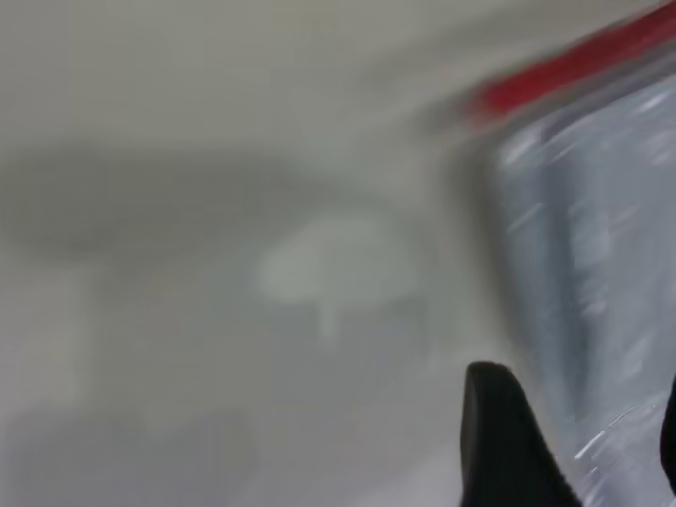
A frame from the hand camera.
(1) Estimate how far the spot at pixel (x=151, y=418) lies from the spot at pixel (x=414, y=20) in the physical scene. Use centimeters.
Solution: 15 centimeters
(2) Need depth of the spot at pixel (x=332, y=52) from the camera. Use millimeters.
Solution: 208 millimeters
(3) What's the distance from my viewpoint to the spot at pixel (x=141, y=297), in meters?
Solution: 0.20 meters
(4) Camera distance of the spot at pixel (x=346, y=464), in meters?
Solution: 0.22 meters
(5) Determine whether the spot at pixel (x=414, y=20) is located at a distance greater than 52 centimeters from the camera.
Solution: no
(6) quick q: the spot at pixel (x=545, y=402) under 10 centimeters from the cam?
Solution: no
